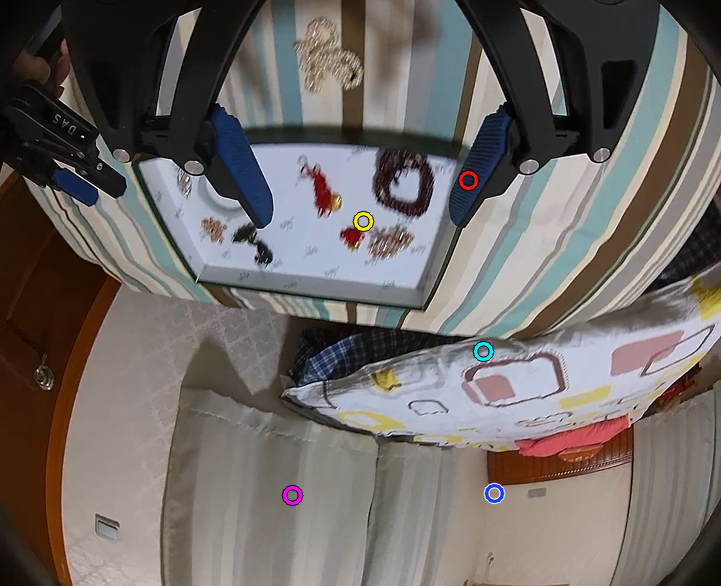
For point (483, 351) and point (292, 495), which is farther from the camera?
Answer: point (292, 495)
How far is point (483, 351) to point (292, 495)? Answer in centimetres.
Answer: 76.2
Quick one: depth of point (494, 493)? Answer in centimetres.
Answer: 188.8
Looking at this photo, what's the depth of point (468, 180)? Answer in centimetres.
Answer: 8.6
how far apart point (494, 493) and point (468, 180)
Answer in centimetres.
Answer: 289.9
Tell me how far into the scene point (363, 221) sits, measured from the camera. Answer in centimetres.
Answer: 28.3
